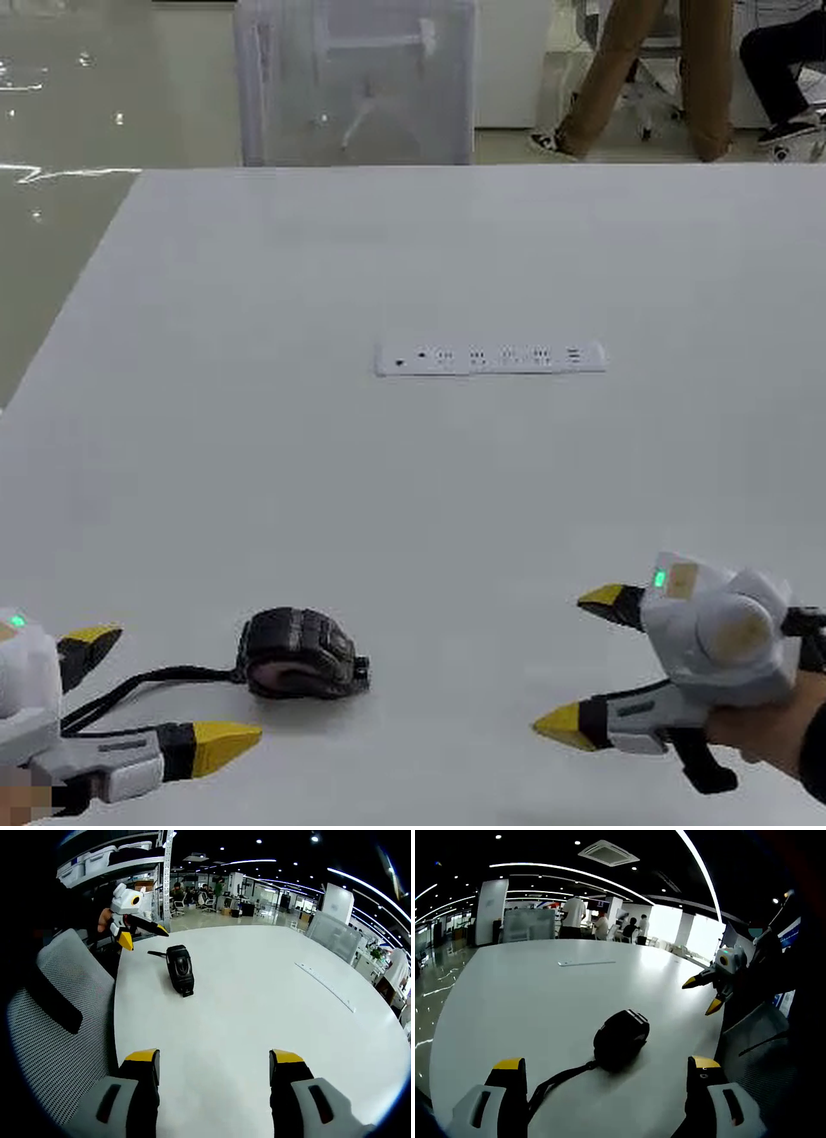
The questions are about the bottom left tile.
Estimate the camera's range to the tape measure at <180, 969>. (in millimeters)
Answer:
Approximately 267 millimetres.
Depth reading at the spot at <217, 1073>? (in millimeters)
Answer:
Depth: 170 millimetres.
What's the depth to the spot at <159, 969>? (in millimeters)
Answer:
I'd estimate 361 millimetres.
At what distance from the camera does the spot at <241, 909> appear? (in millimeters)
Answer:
4216 millimetres or so.
